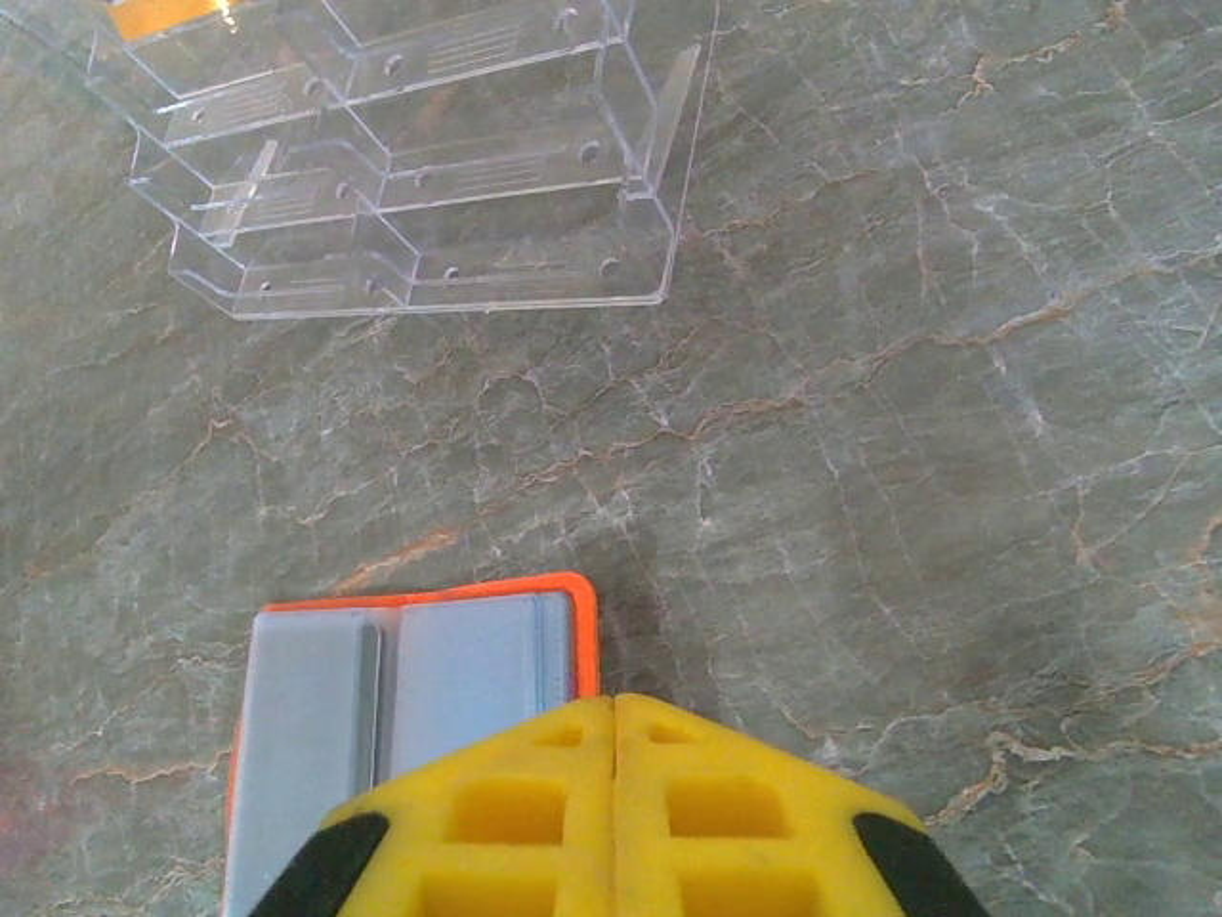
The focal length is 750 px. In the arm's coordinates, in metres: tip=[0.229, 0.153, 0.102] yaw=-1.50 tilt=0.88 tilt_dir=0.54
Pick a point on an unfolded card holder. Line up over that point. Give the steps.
Unfolded card holder: at (411, 669)
Going straight down, the gripper lands at: (810, 711)
Error right in the image ~ -0.102 m
Error up in the image ~ 0.009 m
Image right, in the arm's axes = (cos(yaw), sin(yaw)) = (cos(-1.50), sin(-1.50)) = (0.071, -0.997)
Image up, in the arm's axes = (-sin(yaw), cos(yaw)) = (0.997, 0.071)
Move = error right * image right + error up * image up = -0.102 * (0.071, -0.997) + 0.009 * (0.997, 0.071) = (0.002, 0.102) m
Goal = tip + move = (0.229, 0.153) + (0.002, 0.102) = (0.231, 0.255) m
Distance to move = sqrt(0.002**2 + 0.102**2) = 0.102 m
Lined up before moving (within 0.02 m)? 0.102 >= 0.02, so no
